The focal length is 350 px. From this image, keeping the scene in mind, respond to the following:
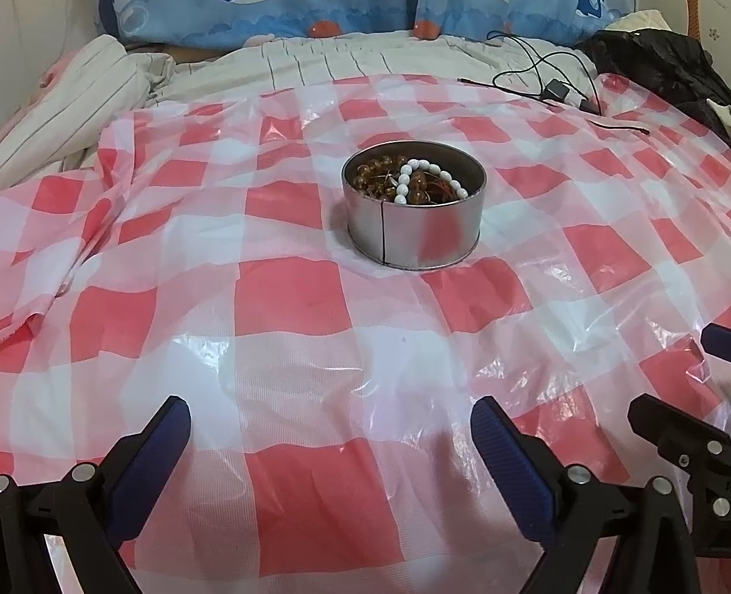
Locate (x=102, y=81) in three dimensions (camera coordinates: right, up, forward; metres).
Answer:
(-0.457, 0.398, 0.399)

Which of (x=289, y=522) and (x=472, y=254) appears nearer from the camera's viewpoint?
(x=289, y=522)

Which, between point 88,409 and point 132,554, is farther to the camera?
point 88,409

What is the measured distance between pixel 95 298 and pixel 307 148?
9.65 inches

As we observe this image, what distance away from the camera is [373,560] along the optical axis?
0.097 metres

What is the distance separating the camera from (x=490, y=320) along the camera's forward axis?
184 millimetres

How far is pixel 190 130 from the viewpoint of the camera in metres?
0.385

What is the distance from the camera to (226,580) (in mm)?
88

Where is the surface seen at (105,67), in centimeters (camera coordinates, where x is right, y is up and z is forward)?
(-47.1, 44.3, 40.6)

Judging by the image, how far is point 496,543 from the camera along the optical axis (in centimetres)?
10.3

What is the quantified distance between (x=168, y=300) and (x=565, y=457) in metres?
0.214

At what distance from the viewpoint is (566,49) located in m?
0.692

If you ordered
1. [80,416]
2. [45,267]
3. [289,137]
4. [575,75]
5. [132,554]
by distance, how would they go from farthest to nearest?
1. [575,75]
2. [289,137]
3. [45,267]
4. [80,416]
5. [132,554]

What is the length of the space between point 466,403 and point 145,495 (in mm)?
132

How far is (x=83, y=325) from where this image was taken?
0.491 ft

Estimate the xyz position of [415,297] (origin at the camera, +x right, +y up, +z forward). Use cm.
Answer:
(2.9, 0.0, 19.8)

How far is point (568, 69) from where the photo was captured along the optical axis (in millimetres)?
592

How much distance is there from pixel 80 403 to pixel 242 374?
0.314 ft

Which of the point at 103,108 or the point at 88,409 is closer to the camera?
the point at 88,409

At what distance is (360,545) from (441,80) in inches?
23.32

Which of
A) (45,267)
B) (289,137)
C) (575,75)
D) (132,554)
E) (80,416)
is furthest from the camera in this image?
(575,75)

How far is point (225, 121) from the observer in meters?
0.397

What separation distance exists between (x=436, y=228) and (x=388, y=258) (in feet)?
0.126
